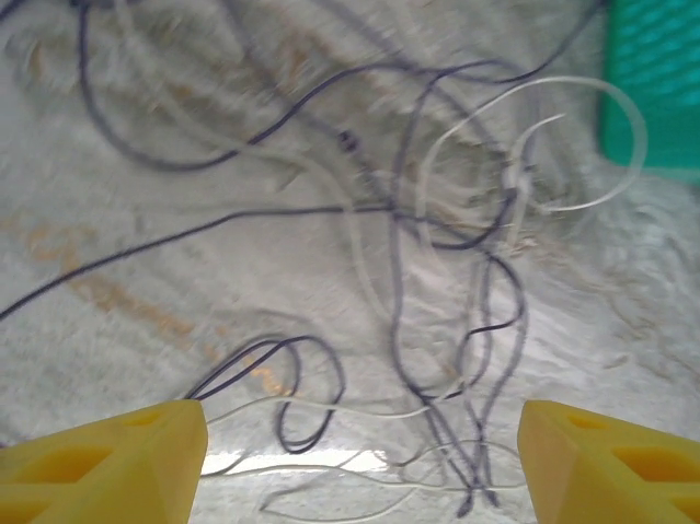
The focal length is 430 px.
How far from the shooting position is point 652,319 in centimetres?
29.4

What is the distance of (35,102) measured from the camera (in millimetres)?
143

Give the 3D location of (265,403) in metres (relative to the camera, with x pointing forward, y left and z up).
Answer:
(0.181, 0.036, -0.060)

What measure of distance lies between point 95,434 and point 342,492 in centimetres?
15.2

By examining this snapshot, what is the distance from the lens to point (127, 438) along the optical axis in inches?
2.89

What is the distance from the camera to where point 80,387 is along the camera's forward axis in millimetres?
153

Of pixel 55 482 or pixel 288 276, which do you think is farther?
pixel 288 276

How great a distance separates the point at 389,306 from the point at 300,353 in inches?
1.88

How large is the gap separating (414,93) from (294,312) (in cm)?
11.8

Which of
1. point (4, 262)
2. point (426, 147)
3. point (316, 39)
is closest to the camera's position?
point (4, 262)

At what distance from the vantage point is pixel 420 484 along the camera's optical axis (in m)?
0.217

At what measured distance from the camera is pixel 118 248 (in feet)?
0.512

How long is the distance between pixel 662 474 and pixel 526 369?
0.605ft

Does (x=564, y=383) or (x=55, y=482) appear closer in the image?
(x=55, y=482)

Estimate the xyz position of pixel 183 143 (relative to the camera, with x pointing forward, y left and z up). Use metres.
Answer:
(0.163, 0.063, 0.045)

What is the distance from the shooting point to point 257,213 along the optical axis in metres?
0.176

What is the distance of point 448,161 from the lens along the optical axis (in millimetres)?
215
